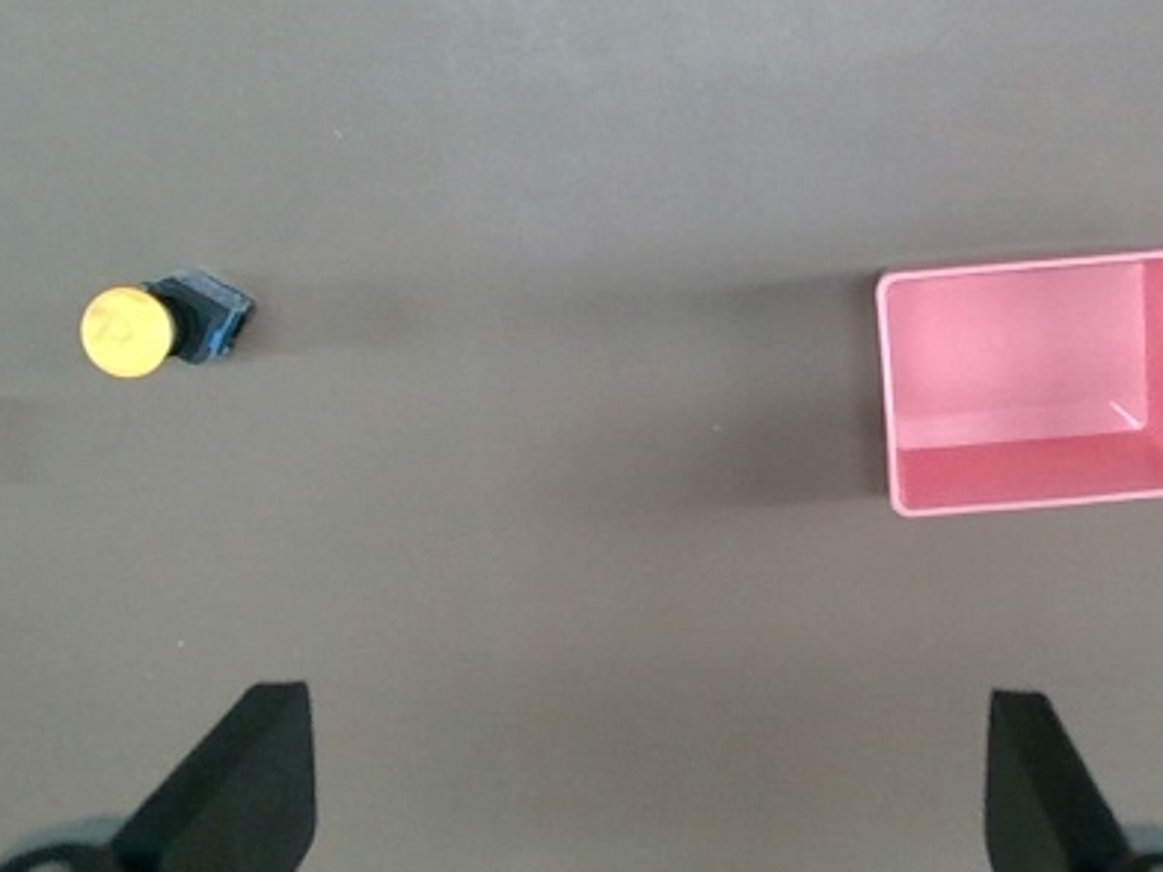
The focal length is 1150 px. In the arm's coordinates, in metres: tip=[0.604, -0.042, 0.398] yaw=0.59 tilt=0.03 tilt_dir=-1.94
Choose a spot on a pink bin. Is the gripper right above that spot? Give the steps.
Pink bin: at (1042, 384)
Where the gripper would land: (729, 313)
Gap right in the picture: about 0.154 m
Gap up in the picture: about -0.036 m
Picture right, in the arm's axes = (cos(yaw), sin(yaw)) = (cos(0.59), sin(0.59)) = (0.831, 0.556)
Picture up, in the arm's axes = (-sin(yaw), cos(yaw)) = (-0.556, 0.831)
Move = gap right * picture right + gap up * picture up = 0.154 * (0.831, 0.556) + (-0.036) * (-0.556, 0.831) = (0.148, 0.056) m
Goal = tip + move = (0.604, -0.042) + (0.148, 0.056) = (0.752, 0.014) m
Length of the move = sqrt(0.148^2 + 0.056^2) = 0.158 m
Lined up (within 0.02 m)? 0.158 >= 0.02, so no
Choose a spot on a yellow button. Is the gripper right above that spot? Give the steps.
Yellow button: at (126, 324)
Where the gripper would land: (729, 313)
Gap right in the picture: about -0.256 m
Gap up in the picture: about 0.008 m
Picture right, in the arm's axes = (cos(yaw), sin(yaw)) = (cos(0.59), sin(0.59)) = (0.831, 0.556)
Picture up, in the arm's axes = (-sin(yaw), cos(yaw)) = (-0.556, 0.831)
Move = gap right * picture right + gap up * picture up = -0.256 * (0.831, 0.556) + 0.008 * (-0.556, 0.831) = (-0.217, -0.136) m
Goal = tip + move = (0.604, -0.042) + (-0.217, -0.136) = (0.387, -0.178) m
Length of the move = sqrt((-0.217)^2 + (-0.136)^2) = 0.256 m
Lined up (within 0.02 m)? 0.256 >= 0.02, so no
